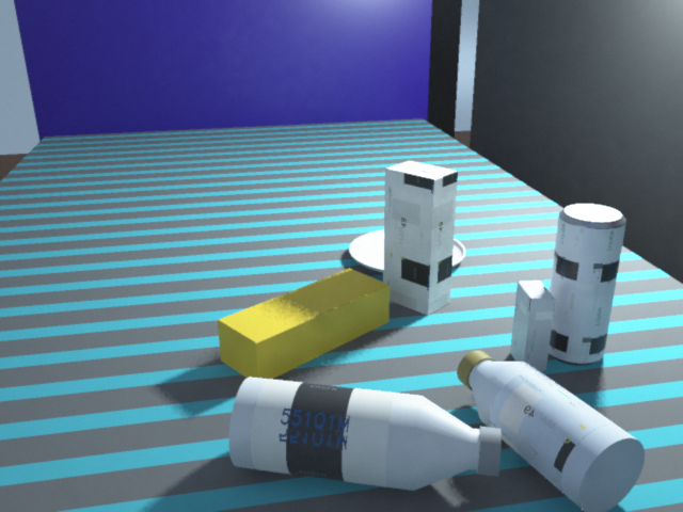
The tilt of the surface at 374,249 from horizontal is 2 degrees.
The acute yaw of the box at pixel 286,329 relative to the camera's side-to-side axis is 43 degrees.
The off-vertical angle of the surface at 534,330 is 0 degrees.
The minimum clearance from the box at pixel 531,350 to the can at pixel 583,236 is 9 mm.
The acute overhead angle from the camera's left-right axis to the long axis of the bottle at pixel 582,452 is 63 degrees.
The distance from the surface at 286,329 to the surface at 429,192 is 188 mm.
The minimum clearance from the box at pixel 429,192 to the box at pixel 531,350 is 98 mm.
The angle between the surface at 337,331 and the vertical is 0 degrees.
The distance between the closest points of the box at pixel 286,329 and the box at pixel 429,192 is 35 mm.
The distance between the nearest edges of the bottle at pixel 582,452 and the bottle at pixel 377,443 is 13 mm.
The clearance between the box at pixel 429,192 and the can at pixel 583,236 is 113 mm.
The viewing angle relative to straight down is 67 degrees.
